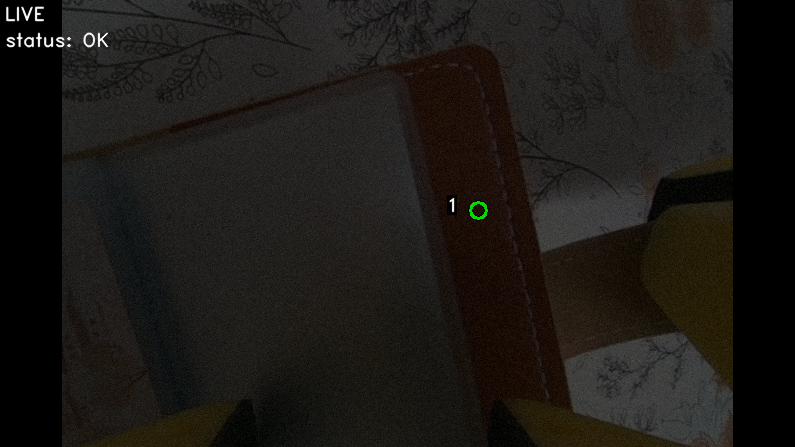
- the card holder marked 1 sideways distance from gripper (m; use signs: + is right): 0.017
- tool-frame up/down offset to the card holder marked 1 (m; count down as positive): -0.034
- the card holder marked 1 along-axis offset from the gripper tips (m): 0.014
